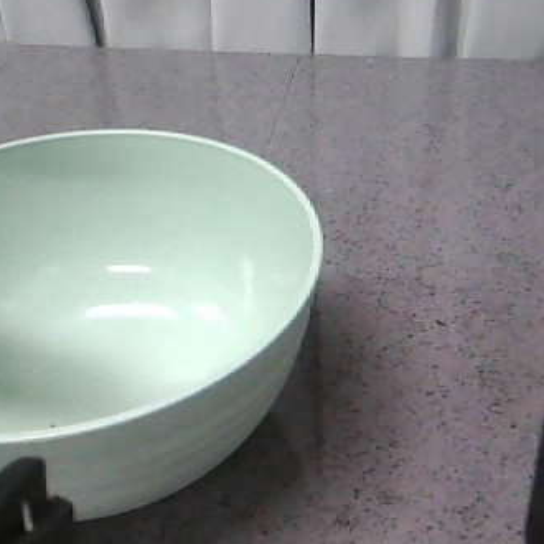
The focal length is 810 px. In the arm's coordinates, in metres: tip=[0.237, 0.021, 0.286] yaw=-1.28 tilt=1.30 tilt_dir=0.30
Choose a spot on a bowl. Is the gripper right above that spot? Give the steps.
Bowl: at (83, 299)
Going straight down, the gripper lands: below the image
Error right in the image ≈ -0.107 m
Error up in the image ≈ 0.249 m
Image right, in the arm's axes = (cos(yaw), sin(yaw)) = (cos(-1.28), sin(-1.28)) = (0.287, -0.958)
Image up, in the arm's axes = (-sin(yaw), cos(yaw)) = (0.958, 0.287)
Move = error right · image right + error up · image up = -0.107 · (0.287, -0.958) + 0.249 · (0.958, 0.287) = (0.208, 0.174) m
New position = tip + move = (0.237, 0.021) + (0.208, 0.174) = (0.445, 0.195) m
Length of the move = √(0.208² + 0.174²) = 0.271 m
Lined up (within 0.02 m)? 0.271 ≥ 0.02, so no
